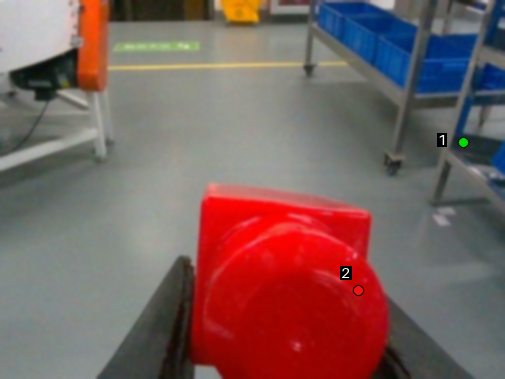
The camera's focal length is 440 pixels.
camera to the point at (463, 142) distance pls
Depth: 1.831 m.
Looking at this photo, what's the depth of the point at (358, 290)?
The point at (358, 290) sits about 0.065 m away.
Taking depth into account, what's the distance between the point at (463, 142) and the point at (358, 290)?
That's roughly 1.966 m.
